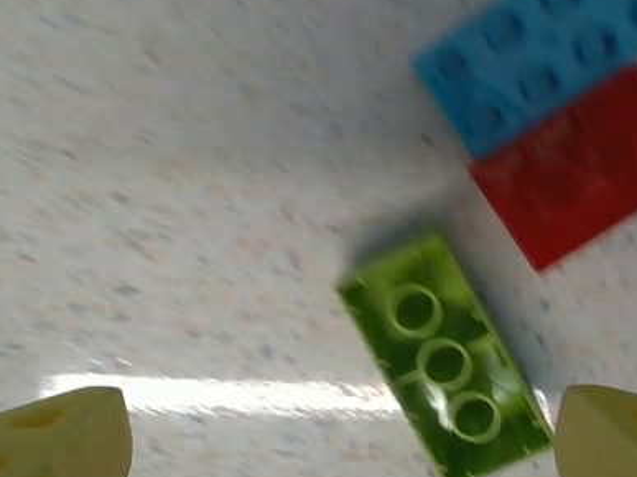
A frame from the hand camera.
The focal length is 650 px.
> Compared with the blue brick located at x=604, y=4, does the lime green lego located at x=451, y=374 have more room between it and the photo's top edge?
Yes.
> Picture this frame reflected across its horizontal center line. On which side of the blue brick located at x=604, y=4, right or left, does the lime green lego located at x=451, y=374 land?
Left.
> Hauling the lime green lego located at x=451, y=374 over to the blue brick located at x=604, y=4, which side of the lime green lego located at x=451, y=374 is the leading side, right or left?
Right.
